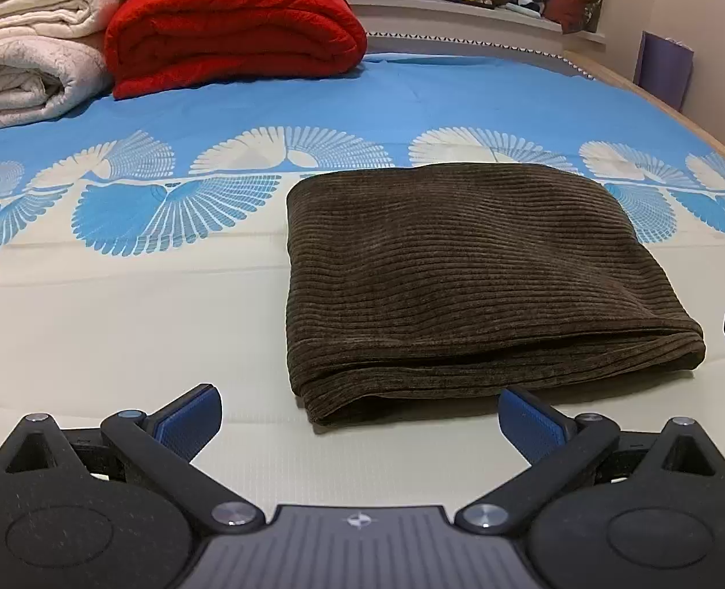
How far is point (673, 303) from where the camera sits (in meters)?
0.333

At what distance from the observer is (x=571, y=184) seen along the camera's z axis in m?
0.405

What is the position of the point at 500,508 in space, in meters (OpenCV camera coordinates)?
(0.023, 0.036, 0.062)

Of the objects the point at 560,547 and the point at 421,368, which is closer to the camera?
the point at 560,547

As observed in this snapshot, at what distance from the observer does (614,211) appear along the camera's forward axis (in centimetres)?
39.4

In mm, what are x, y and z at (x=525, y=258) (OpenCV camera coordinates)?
(133, -29, 334)

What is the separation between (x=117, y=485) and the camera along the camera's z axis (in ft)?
0.202

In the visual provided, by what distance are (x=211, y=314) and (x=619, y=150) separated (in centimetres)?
76.4

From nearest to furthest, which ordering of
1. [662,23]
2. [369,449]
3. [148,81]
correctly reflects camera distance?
[369,449] → [148,81] → [662,23]

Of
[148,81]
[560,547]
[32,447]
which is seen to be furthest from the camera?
[148,81]

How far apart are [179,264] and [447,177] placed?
0.280 m

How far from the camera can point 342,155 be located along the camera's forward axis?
1.896ft

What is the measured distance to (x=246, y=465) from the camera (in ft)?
0.838

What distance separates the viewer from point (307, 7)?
2.398 ft

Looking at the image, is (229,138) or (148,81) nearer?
(229,138)

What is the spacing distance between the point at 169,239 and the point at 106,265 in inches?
2.93

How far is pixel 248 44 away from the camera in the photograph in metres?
0.775

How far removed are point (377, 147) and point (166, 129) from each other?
1.200 feet

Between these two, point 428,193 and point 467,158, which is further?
point 467,158

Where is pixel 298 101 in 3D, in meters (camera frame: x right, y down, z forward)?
(-0.121, -0.362, 0.746)

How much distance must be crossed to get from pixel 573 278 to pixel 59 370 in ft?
1.428

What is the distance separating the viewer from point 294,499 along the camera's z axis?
24.1cm

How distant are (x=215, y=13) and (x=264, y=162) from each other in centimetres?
44.4
